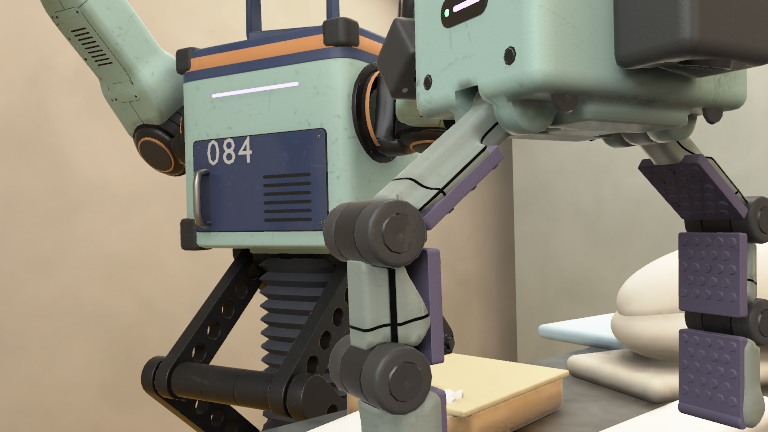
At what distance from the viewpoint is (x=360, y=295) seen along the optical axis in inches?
6.00

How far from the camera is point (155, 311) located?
2300 millimetres

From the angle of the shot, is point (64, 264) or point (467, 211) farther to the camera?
point (467, 211)

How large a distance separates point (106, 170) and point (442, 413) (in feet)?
7.384

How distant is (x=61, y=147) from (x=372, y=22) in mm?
1392

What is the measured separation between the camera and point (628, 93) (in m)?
0.164

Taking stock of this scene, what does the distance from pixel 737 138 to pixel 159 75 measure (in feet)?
7.027

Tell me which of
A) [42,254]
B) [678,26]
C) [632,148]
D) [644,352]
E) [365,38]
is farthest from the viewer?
[632,148]

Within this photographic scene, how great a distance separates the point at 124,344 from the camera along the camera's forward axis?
2.233m

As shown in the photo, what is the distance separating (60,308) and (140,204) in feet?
1.343

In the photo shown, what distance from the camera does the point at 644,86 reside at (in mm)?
165

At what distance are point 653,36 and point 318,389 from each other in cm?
67.7

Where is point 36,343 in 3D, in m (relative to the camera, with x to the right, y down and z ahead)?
(-1.052, 0.386, 2.064)

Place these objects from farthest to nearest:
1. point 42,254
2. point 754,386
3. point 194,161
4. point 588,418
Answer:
point 42,254 → point 194,161 → point 588,418 → point 754,386

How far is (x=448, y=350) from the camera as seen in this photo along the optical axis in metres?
1.065

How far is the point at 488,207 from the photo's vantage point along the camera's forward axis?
11.110ft

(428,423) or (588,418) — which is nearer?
(428,423)

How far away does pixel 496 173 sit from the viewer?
3428 millimetres

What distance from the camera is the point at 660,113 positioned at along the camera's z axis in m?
0.175

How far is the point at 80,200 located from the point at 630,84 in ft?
7.324

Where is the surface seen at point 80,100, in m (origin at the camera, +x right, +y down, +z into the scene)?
(-0.959, -0.365, 2.154)

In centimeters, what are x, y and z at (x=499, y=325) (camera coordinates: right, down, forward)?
(58.1, 55.0, 342.9)

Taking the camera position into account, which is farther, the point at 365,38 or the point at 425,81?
the point at 365,38
